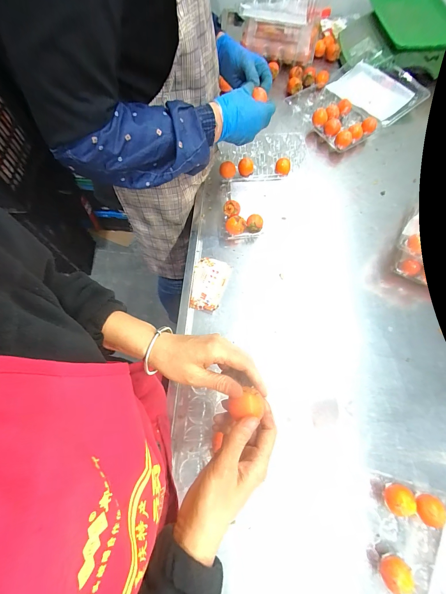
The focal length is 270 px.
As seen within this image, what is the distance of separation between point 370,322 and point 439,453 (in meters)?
0.250

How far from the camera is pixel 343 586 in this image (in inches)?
15.66

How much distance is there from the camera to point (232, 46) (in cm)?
56.6

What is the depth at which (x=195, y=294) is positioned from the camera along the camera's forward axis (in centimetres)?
56.2

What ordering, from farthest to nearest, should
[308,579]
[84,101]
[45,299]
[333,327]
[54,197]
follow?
[54,197], [333,327], [308,579], [84,101], [45,299]

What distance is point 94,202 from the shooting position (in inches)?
54.24

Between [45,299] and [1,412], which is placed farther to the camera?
[45,299]

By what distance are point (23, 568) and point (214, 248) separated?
21.84 inches

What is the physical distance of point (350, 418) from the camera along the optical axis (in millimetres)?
488

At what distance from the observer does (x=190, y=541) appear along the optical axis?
0.250 meters

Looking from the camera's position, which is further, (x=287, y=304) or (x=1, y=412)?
(x=287, y=304)

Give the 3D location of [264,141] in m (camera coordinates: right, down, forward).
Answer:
(0.111, -0.414, 0.709)

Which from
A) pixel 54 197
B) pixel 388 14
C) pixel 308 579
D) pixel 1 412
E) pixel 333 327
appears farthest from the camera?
pixel 54 197

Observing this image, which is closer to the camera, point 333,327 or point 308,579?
point 308,579

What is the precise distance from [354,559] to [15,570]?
0.507 m

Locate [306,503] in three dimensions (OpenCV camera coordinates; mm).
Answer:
(138, 342, 441)

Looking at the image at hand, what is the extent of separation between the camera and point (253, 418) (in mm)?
298

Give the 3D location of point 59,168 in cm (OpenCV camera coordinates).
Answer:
(-71.8, -56.2, 117.0)

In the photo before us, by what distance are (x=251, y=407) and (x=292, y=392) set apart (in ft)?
0.754

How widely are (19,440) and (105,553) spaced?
109 mm

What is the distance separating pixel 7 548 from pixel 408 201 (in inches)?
33.90

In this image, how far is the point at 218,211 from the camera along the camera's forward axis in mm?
665

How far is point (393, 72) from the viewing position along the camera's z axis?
0.784 m
